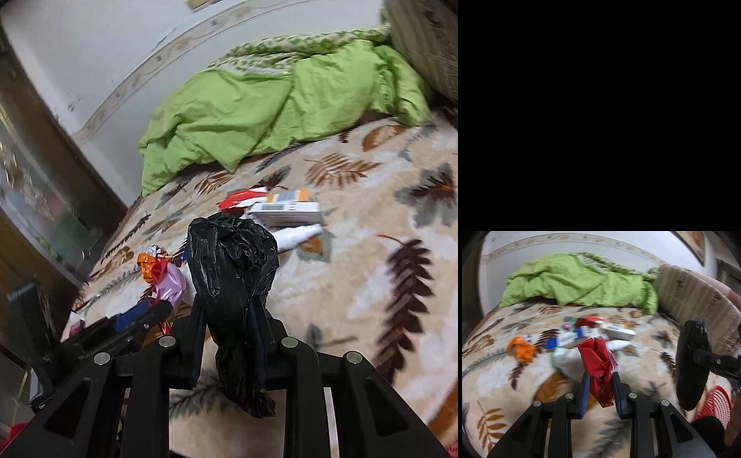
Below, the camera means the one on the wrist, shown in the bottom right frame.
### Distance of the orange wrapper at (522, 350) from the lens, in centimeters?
around 18.3 cm

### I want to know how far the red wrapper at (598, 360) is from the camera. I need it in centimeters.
around 12.4 cm

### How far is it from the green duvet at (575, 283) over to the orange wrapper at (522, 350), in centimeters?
around 44.1 cm

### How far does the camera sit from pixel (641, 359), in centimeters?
around 28.4 cm

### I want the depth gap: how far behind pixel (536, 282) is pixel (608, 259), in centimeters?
around 22.4 cm

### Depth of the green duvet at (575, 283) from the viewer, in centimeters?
around 46.8 cm

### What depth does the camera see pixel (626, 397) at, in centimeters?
around 7.8 cm

